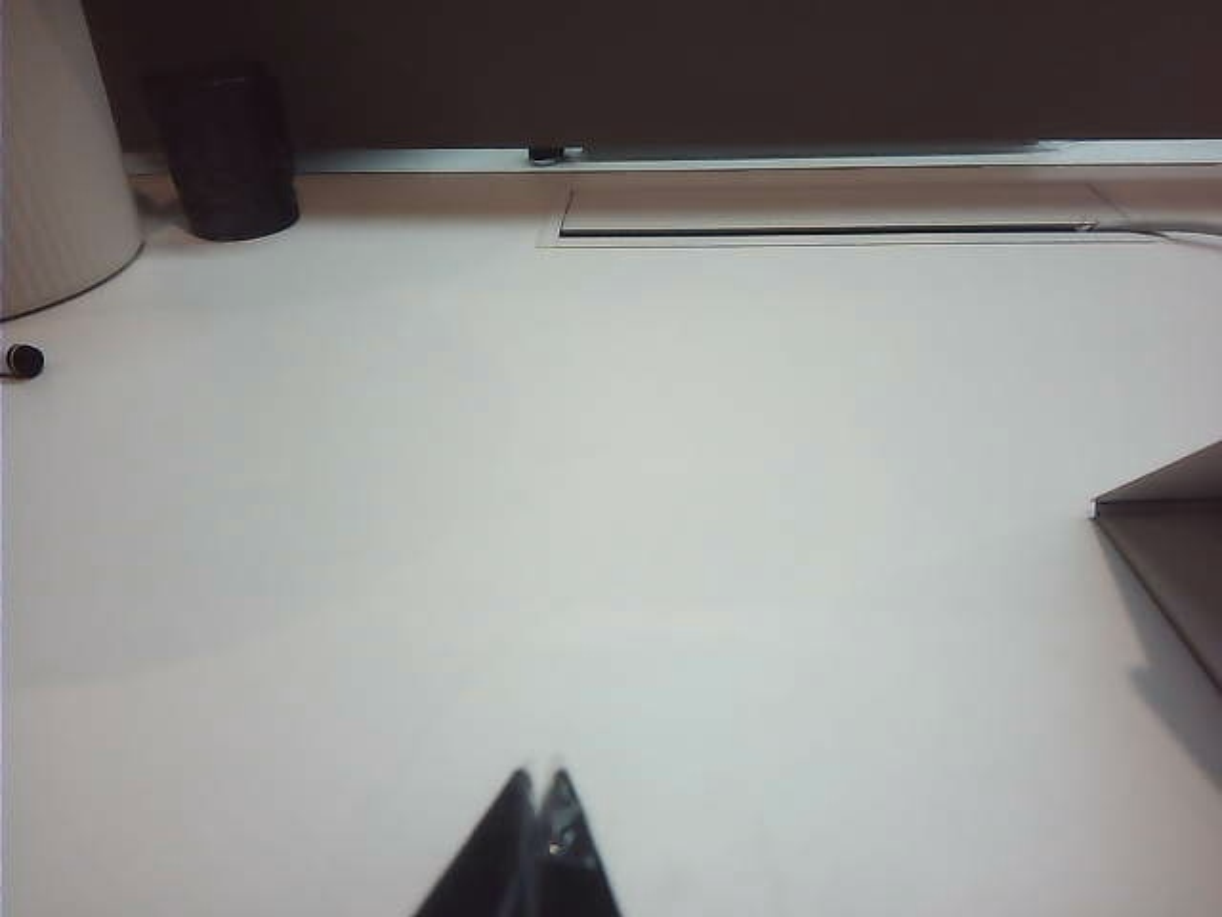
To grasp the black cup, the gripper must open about 7.9 cm.
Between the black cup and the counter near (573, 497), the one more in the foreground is the counter.
